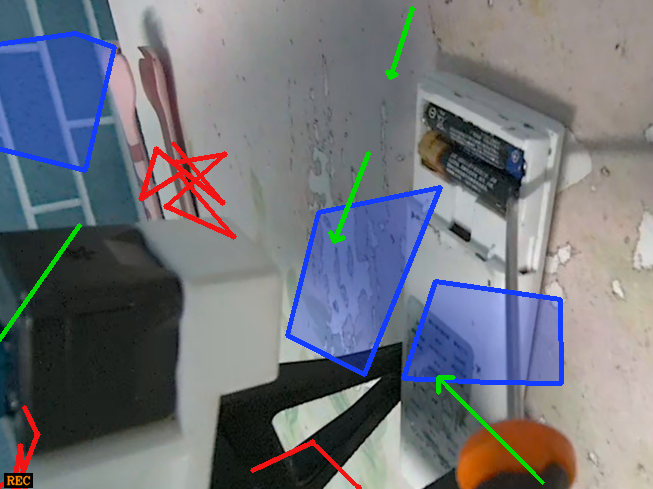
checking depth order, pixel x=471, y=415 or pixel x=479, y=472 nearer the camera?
pixel x=479, y=472
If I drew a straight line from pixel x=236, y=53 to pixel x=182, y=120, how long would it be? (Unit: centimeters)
13.0 cm
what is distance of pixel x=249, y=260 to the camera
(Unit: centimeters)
14.0 cm
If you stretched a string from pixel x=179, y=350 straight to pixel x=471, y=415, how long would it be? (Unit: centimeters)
10.0 cm
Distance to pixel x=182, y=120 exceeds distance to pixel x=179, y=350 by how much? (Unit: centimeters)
33.9 cm
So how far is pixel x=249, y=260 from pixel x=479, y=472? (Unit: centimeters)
6.7 cm
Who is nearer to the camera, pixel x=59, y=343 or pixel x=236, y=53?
pixel x=59, y=343
